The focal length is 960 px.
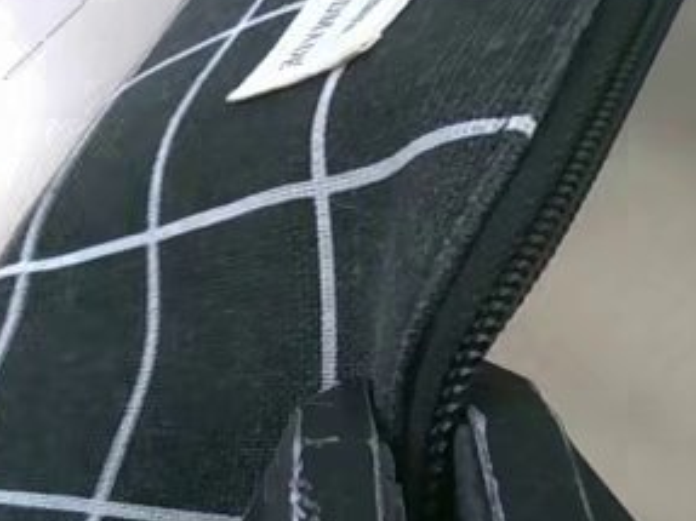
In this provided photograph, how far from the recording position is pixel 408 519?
0.07 m

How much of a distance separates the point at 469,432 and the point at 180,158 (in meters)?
0.09

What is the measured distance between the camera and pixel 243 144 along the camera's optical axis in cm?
14.4

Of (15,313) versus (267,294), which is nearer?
(267,294)

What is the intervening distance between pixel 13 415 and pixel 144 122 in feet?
0.19

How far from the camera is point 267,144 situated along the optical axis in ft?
0.46

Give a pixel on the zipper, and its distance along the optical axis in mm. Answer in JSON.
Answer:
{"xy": [563, 134], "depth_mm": 92}

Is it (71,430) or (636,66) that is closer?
(636,66)

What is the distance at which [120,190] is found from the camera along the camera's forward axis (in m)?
0.16

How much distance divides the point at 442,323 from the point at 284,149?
0.06 metres

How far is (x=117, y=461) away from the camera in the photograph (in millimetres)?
122

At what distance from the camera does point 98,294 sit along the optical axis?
5.64 inches

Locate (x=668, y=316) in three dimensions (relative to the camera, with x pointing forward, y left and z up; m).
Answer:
(0.153, -0.050, -0.009)

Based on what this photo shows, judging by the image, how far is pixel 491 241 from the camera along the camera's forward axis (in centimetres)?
8.5

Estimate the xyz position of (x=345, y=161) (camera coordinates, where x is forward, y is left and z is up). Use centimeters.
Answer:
(12.3, 0.0, 1.2)

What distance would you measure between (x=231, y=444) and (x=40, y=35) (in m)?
0.14

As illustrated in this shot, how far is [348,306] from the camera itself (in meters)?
0.11

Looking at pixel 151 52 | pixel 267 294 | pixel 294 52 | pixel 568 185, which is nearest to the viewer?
pixel 568 185
